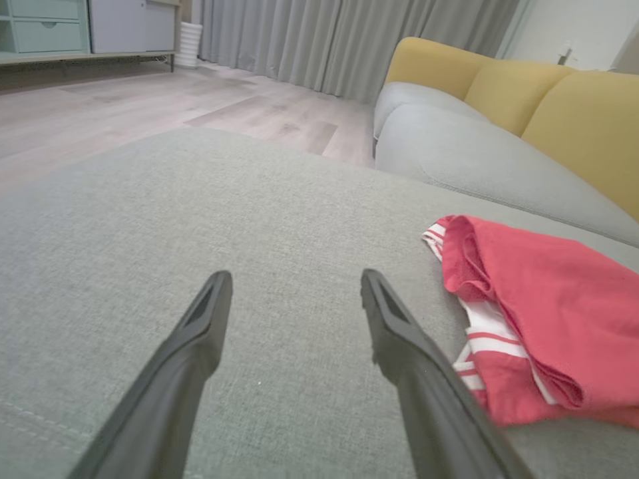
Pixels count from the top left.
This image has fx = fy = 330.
- Out of the spot at (110, 54) and the spot at (277, 331), which one is the farther away?
- The farther one is the spot at (110, 54).
- Would the spot at (500, 44) be more than 5 metres from the camera in this shot? Return a boolean.
- False
- How much distance lies between the spot at (70, 244) and the spot at (407, 76), point to point, in meters?
- approx 2.91 metres
- How far into the scene is the spot at (407, 76), counting from the camera, in meters?
- It's 2.67 metres away.
